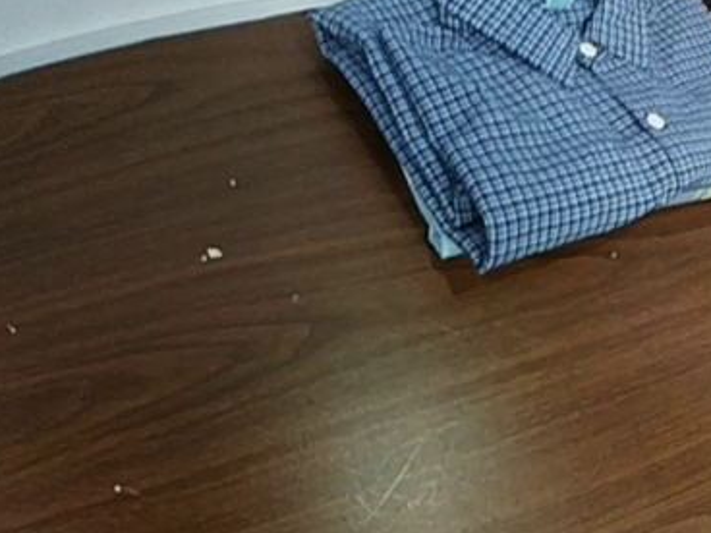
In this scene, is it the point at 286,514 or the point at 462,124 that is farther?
the point at 462,124

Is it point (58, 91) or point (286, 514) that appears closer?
point (286, 514)

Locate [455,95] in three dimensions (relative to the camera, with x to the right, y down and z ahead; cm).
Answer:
(5.7, -10.2, 37.3)

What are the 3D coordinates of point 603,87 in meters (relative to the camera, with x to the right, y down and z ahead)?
(0.166, -0.124, 0.409)

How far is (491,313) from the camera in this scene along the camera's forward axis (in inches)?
14.87

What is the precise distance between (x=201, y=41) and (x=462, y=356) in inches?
11.01

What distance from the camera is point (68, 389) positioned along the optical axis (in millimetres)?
330

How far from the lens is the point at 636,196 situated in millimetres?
364

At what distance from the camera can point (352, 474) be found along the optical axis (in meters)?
0.331

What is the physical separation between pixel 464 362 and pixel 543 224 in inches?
3.53

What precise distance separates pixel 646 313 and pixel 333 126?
9.36 inches

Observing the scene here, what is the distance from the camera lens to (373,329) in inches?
14.38

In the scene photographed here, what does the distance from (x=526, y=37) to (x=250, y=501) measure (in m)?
0.334

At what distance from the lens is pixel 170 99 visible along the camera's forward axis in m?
0.411

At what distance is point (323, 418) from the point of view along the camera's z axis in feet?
1.120

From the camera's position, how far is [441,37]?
0.404 meters

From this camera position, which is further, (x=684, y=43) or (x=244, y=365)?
(x=684, y=43)

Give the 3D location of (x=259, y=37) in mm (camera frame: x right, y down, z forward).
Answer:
(-70, -162, 442)

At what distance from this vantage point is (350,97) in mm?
428

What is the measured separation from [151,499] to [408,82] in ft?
0.899

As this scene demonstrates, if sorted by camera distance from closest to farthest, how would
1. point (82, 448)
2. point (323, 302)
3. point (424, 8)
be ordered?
point (82, 448), point (323, 302), point (424, 8)

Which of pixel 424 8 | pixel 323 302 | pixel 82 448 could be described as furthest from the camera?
pixel 424 8

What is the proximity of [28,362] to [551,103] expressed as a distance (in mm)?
345
